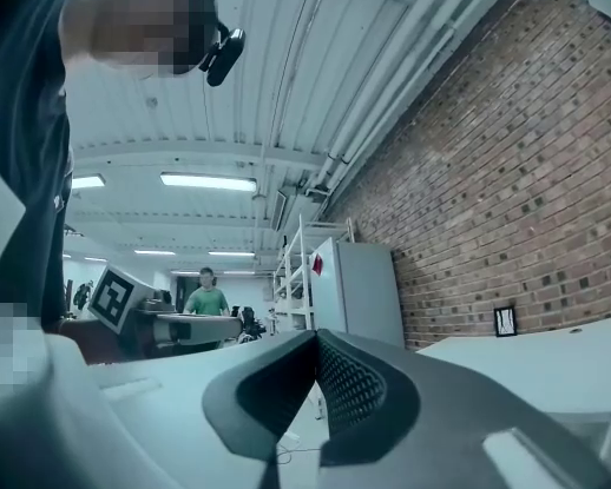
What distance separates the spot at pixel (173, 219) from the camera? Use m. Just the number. 3.323
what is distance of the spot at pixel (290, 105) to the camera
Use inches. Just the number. 61.9
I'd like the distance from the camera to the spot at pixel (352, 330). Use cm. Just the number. 108.7
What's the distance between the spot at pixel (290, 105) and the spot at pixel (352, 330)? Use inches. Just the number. 83.6
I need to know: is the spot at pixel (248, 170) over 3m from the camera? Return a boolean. False
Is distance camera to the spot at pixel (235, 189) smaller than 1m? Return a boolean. False
